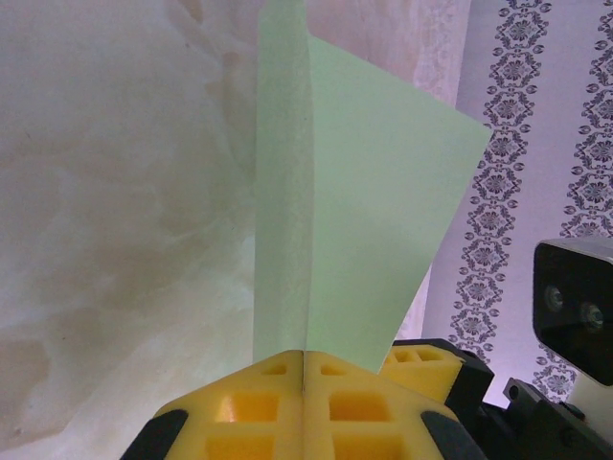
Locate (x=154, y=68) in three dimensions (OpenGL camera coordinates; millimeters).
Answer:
(-37, 42, -95)

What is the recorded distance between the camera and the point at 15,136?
0.231 ft

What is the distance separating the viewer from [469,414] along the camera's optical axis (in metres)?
0.164

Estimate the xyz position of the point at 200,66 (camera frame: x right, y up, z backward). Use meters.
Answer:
(-0.029, 0.048, -0.108)

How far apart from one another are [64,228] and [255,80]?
0.081 meters

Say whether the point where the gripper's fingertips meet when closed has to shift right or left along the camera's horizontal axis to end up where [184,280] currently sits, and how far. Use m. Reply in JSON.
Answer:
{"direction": "left", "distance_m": 0.036}

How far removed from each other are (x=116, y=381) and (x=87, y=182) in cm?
5.3

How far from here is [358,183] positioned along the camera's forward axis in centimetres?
12.5

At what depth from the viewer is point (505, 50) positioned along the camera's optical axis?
59.3cm

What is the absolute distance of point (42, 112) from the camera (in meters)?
0.074

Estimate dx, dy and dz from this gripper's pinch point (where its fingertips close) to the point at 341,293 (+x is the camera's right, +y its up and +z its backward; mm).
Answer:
(13, 14, -34)

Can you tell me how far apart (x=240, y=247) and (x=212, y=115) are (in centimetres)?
4.8

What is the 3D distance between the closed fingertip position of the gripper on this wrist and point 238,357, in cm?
6.2

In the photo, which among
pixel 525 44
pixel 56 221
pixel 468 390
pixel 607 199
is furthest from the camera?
pixel 525 44

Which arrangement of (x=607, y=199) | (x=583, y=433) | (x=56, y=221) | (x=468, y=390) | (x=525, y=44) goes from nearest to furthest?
(x=56, y=221)
(x=583, y=433)
(x=468, y=390)
(x=607, y=199)
(x=525, y=44)

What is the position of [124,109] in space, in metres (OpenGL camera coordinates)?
(-0.042, 0.030, -0.089)

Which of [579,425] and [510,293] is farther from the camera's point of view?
[510,293]

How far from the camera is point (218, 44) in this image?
11.3cm

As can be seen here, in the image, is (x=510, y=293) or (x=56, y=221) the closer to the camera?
(x=56, y=221)

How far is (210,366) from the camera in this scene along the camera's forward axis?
0.134m

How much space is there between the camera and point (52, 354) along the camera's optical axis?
83 mm

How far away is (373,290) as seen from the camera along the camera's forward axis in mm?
130

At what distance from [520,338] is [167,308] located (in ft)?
2.100

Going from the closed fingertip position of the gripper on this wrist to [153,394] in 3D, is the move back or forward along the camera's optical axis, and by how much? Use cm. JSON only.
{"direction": "forward", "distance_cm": 1.8}

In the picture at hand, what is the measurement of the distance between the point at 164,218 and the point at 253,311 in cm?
6.2

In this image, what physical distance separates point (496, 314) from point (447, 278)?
94 mm
